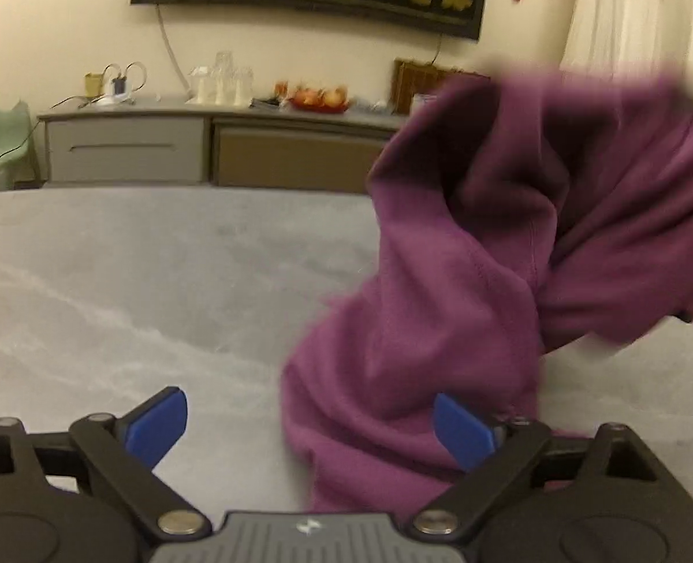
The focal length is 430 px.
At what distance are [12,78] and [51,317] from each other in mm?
1785

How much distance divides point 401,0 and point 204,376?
5.545ft

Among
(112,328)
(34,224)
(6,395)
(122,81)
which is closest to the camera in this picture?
(6,395)

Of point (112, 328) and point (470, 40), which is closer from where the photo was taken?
point (112, 328)

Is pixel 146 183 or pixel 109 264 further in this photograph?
pixel 146 183

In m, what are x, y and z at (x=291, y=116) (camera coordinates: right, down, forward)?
(-0.184, -0.575, 1.429)

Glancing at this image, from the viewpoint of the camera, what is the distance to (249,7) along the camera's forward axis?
1.448m

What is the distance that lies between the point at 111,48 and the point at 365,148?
44.30 inches

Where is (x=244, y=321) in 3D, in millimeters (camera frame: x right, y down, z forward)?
(-95, 38, 397)

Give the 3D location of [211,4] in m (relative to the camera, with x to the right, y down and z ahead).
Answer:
(-0.493, -1.071, 1.363)

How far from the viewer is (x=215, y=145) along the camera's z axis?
141.0 centimetres

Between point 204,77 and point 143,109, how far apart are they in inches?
9.99

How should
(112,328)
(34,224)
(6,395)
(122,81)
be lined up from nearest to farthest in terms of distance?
(6,395), (112,328), (34,224), (122,81)

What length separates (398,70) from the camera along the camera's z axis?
65.36 inches

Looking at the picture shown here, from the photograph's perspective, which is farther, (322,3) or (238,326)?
(322,3)

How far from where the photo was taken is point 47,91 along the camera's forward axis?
4.615ft

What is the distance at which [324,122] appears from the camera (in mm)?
1446

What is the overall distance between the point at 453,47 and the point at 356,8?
0.468 m

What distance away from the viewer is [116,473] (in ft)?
0.224

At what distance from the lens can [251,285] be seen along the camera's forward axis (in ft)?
1.488

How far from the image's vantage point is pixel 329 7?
1450mm

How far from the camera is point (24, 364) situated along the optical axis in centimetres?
28.7

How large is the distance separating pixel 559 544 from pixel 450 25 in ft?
6.243
